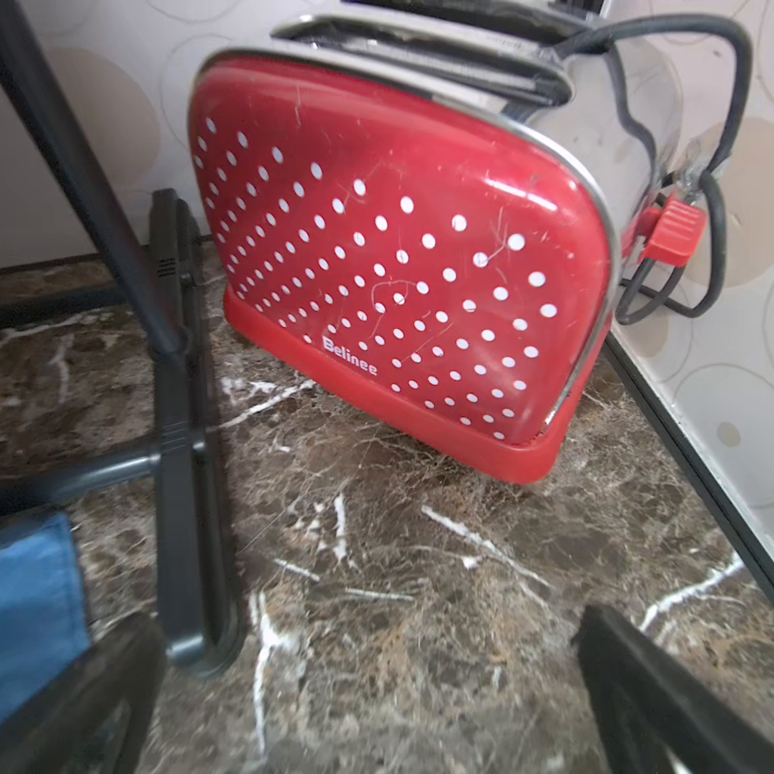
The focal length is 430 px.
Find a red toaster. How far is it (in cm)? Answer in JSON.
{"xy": [426, 175], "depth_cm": 17.4}
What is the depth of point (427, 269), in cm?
20.1
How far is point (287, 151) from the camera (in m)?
0.20
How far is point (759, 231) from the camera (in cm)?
28.6
